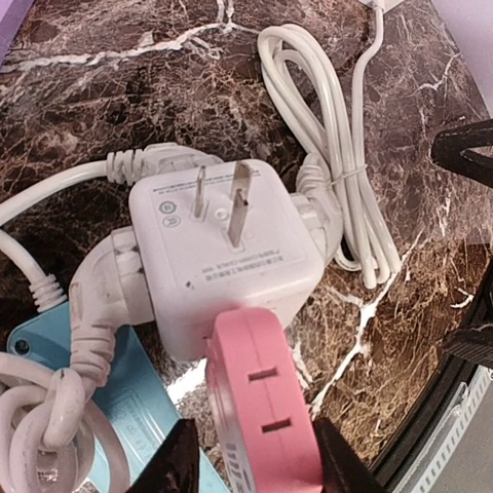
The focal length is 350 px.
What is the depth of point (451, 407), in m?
0.30
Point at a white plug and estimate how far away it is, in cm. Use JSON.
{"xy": [225, 243], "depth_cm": 10.8}
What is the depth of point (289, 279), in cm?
10.8
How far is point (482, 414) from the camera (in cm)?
34.2
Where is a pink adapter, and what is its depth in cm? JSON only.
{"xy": [264, 428], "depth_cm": 7.3}
